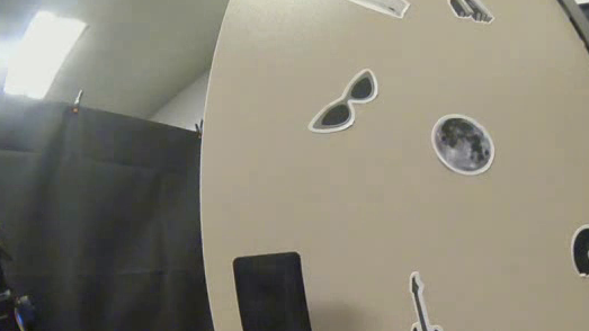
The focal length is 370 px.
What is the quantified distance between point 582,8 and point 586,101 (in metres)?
0.858

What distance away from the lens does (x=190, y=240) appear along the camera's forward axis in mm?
1165

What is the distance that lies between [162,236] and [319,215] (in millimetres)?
1182

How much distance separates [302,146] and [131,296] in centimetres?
122.5

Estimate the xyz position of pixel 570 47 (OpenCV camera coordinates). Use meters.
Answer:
(0.273, -0.167, 0.292)

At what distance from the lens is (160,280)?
116.8 centimetres

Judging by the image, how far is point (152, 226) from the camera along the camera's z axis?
129.2 cm

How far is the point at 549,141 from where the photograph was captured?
235 millimetres

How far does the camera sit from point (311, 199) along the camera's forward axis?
0.677ft

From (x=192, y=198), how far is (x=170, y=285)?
0.339m

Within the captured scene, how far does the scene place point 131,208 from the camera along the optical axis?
1.249 meters

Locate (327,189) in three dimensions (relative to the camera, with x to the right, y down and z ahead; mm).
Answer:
(19, 16, 210)

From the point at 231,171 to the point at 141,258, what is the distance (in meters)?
1.213

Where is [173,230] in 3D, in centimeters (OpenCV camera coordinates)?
(-44.0, 23.0, 123.0)

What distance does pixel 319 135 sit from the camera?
224 millimetres

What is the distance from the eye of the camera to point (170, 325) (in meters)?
1.077

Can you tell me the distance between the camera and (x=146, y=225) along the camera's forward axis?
1294 millimetres
